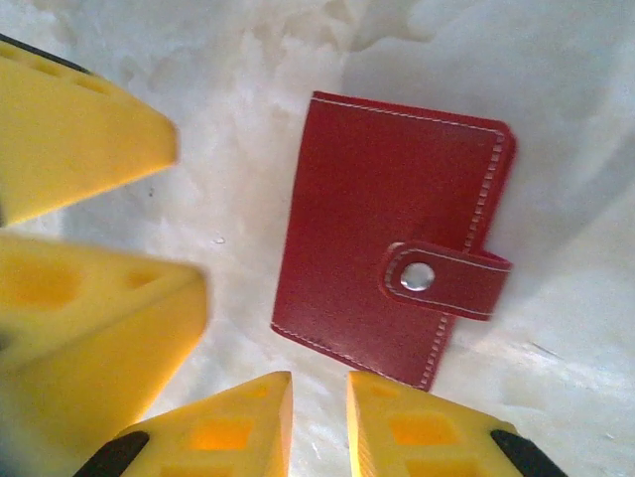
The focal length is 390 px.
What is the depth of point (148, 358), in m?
0.066
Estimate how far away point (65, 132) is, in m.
0.113
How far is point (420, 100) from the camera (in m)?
0.144
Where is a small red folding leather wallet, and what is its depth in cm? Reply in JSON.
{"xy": [398, 191], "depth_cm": 14.1}
